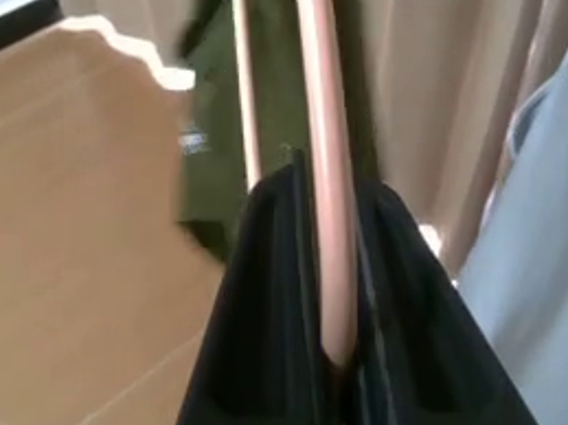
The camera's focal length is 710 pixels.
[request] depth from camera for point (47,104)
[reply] Depth: 5.9 ft.
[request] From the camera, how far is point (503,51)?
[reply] Maybe 3.2 ft.
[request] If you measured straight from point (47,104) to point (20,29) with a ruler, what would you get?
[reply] The distance is about 1.1 ft.
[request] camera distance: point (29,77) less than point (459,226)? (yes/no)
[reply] no
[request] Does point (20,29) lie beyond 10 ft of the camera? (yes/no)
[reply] no
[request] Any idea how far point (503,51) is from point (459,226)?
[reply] I'd say 1.3 ft.
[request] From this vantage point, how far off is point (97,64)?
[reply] Roughly 6.1 ft.
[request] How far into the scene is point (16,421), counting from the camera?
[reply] 4.2 ft or so.
